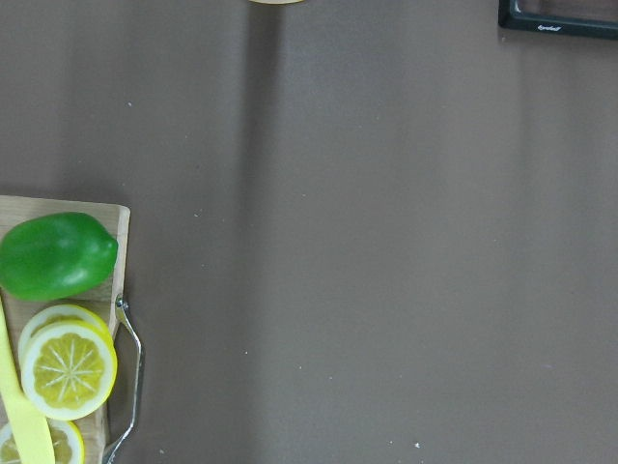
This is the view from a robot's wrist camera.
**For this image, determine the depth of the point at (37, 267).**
24.8 centimetres.

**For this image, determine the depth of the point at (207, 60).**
31.1 centimetres.

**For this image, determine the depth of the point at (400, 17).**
31.6 centimetres.

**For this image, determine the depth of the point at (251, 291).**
30.5 centimetres.

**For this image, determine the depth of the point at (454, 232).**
31.1 centimetres.

